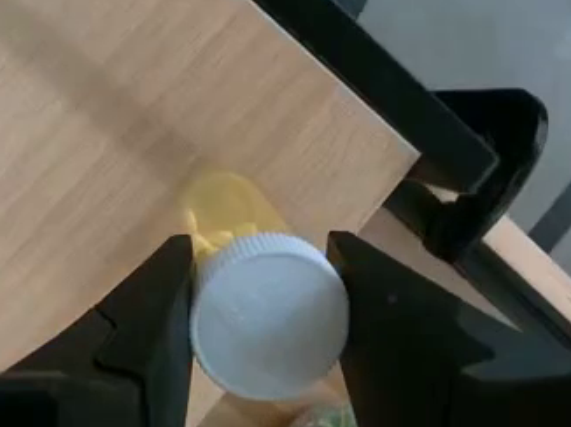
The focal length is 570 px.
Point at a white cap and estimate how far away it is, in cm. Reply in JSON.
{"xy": [268, 319], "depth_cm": 9.0}
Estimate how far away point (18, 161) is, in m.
0.154
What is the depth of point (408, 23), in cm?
111.6
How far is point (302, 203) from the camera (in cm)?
16.7
